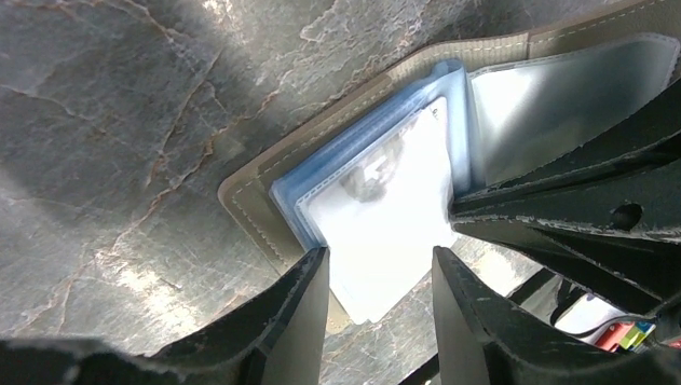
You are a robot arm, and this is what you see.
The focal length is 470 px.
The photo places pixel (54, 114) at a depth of 95 millimetres.
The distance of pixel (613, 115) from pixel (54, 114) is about 156 millimetres.
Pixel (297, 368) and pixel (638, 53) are 128 millimetres apart.
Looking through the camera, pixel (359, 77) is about 131 millimetres away.
